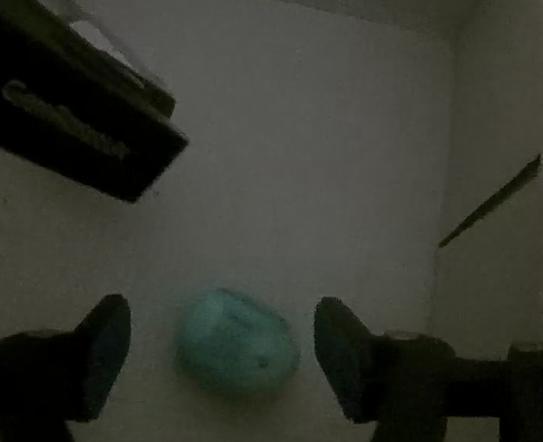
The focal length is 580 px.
pixel (47, 297) camera depth:
22.1 centimetres
pixel (457, 26) depth value:
28.8 centimetres
deeper of pixel (137, 420) and pixel (157, 15):
pixel (157, 15)
pixel (378, 211) z distance from camera:
25.3 centimetres
pixel (157, 290) depth:
22.9 centimetres
range pixel (378, 211) to pixel (137, 420):
13.3 centimetres
pixel (413, 219) z distance from camera:
25.5 centimetres
